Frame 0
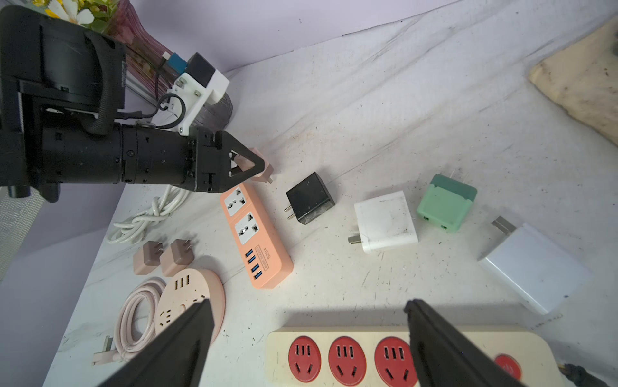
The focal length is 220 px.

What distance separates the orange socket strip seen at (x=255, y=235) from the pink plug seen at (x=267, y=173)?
9.9 cm
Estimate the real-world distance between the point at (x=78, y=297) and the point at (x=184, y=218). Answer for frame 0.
38.6 cm
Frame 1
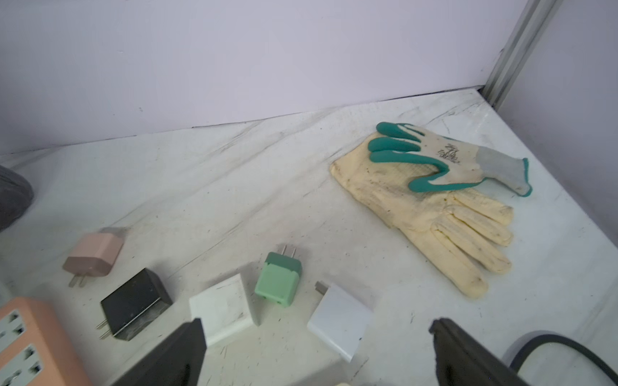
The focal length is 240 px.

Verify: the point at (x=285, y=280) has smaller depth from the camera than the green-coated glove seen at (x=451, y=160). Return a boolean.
true
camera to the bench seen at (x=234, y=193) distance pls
37.8 cm
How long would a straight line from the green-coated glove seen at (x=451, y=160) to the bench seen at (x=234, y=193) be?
33.9 cm
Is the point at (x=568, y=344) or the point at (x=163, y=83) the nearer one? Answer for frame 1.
the point at (x=568, y=344)
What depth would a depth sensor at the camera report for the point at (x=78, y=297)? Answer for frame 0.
52.6 cm
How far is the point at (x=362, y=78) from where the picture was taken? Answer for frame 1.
44.8 cm
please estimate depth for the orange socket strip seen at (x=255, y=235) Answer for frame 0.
30.3 cm
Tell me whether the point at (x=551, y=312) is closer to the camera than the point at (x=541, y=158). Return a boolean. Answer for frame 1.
true
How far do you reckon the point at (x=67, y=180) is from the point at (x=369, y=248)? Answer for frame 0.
29.4 cm
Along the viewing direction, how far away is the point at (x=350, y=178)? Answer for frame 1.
36.9 cm
